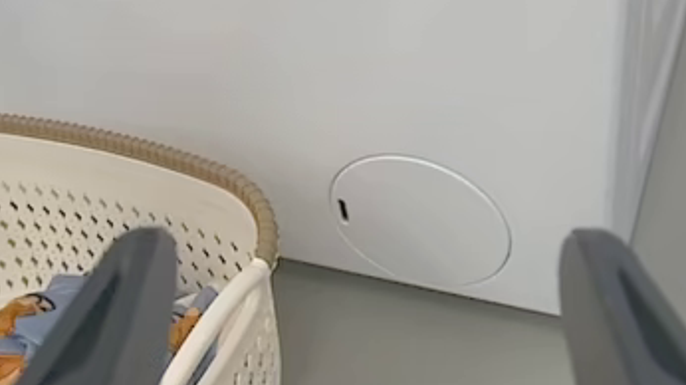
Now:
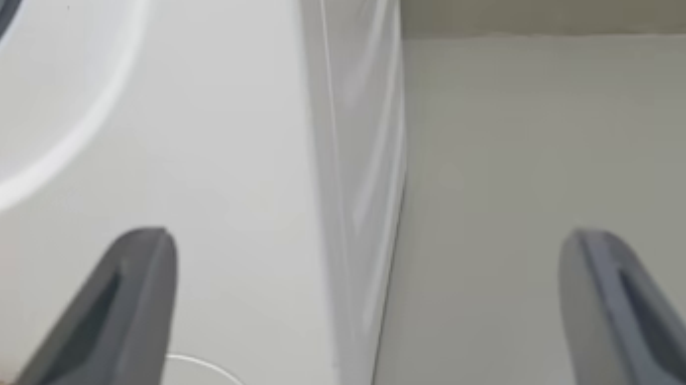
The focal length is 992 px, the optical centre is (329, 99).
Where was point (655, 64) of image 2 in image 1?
out of view
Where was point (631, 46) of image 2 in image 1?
out of view
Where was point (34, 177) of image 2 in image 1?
out of view
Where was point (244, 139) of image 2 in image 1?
out of view
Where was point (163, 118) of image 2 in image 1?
out of view
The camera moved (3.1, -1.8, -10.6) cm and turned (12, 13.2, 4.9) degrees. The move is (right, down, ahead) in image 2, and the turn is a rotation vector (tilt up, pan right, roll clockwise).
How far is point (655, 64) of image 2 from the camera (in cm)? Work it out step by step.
Match in image 1: out of view, so can't triangulate
Estimated depth ~ 114.4 cm
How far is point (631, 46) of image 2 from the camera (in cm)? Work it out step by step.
Match in image 1: out of view, so can't triangulate
Estimated depth ~ 118.8 cm
